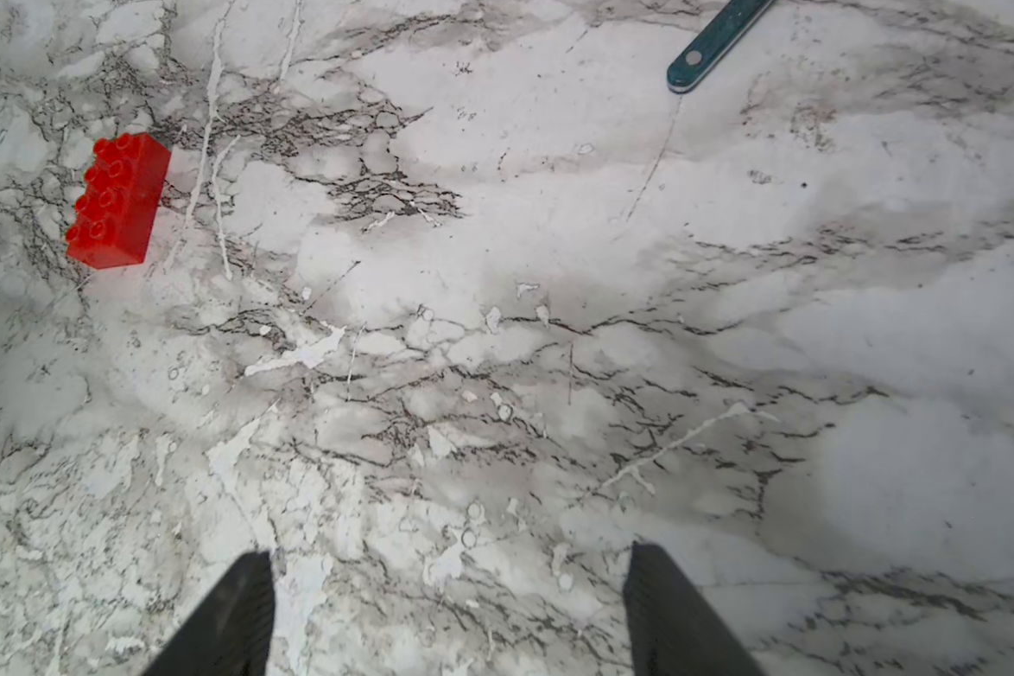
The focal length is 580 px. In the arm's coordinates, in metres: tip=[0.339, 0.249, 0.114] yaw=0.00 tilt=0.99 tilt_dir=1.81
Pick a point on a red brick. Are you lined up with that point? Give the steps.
Red brick: at (116, 200)
Going straight down, the gripper lands at: (554, 591)
Gap right in the image ≈ -0.203 m
Gap up in the image ≈ 0.159 m
Image right, in the arm's axes = (cos(yaw), sin(yaw)) = (cos(0.00), sin(0.00)) = (1.000, 0.000)
Image up, in the arm's axes = (-sin(yaw), cos(yaw)) = (0.000, 1.000)
Move = gap right · image right + gap up · image up = -0.203 · (1.000, 0.000) + 0.159 · (0.000, 1.000) = (-0.203, 0.159) m
New position = tip + move = (0.339, 0.249) + (-0.203, 0.159) = (0.136, 0.408) m
Distance to move = √((-0.203)² + 0.159²) = 0.258 m
Lined up (within 0.02 m)? 0.258 ≥ 0.02, so no
